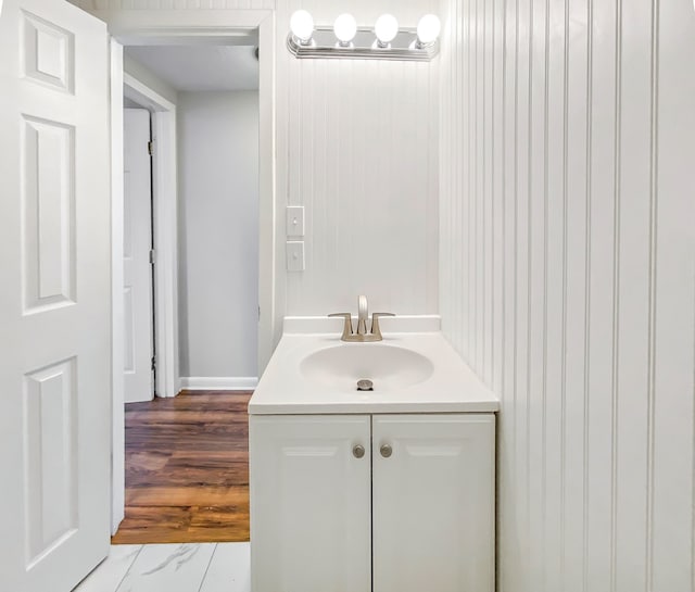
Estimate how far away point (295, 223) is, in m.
1.86
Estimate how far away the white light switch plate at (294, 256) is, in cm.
187.3
